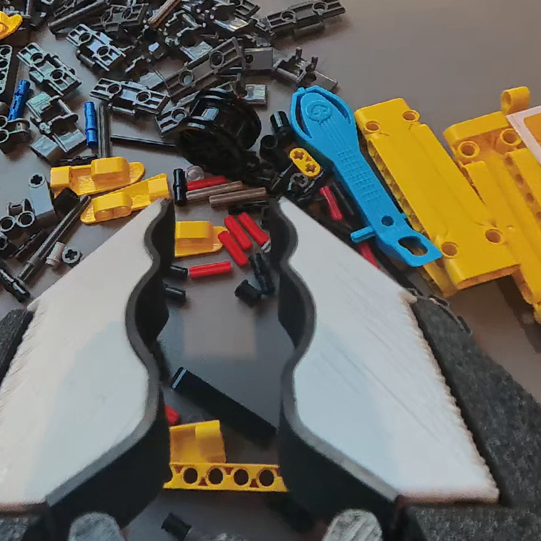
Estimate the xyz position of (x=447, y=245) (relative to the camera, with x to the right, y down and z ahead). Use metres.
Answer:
(0.060, -0.009, 0.179)

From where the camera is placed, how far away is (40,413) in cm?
7.1

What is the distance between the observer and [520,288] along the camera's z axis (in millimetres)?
181

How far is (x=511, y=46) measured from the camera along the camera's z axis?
238 millimetres

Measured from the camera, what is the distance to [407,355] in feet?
0.287

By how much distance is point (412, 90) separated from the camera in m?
0.228

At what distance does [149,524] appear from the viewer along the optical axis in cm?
16.0

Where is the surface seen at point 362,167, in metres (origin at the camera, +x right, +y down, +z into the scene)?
(0.035, -0.041, 0.201)

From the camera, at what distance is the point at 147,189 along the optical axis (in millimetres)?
205

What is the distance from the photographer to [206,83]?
217 mm

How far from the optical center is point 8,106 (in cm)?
22.2
